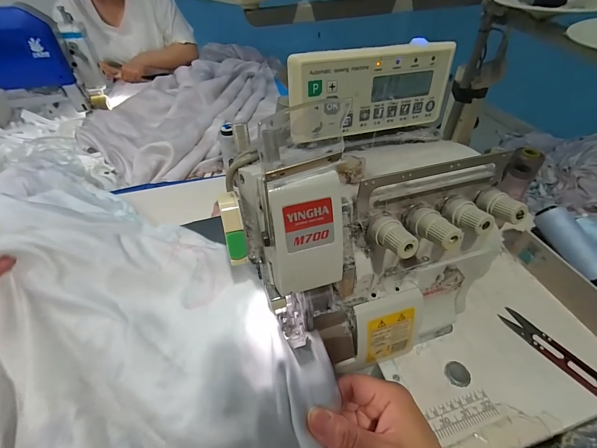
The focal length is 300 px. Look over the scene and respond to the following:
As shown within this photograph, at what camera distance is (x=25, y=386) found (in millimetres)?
227

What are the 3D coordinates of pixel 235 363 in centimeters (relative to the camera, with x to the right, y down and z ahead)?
(-4.9, 10.9, 23.0)

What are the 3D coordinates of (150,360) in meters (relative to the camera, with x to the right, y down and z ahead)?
(-0.117, 0.107, 0.232)

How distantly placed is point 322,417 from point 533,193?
201.0cm

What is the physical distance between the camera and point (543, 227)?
41.0 cm

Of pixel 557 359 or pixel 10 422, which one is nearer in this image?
pixel 10 422

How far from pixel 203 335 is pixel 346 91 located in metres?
0.238

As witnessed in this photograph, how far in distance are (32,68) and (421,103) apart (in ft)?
2.955

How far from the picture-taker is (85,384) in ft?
0.807

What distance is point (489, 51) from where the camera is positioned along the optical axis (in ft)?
1.559

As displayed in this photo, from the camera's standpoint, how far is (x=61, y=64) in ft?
2.359

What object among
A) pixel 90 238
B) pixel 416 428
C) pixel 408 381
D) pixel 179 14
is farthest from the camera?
pixel 179 14

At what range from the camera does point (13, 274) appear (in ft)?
0.883

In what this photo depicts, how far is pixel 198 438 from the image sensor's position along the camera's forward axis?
8.42 inches

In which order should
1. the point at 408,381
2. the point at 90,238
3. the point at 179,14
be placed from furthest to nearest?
the point at 179,14, the point at 408,381, the point at 90,238

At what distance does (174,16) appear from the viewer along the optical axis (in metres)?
1.157

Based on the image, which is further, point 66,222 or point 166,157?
point 166,157

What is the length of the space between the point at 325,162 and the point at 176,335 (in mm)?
192

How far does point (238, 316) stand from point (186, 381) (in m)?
0.060

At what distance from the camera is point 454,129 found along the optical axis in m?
0.581

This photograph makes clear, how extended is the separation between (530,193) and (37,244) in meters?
2.139

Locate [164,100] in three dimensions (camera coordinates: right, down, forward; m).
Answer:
(-0.391, -0.360, 0.861)

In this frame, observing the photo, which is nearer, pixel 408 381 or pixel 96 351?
pixel 96 351
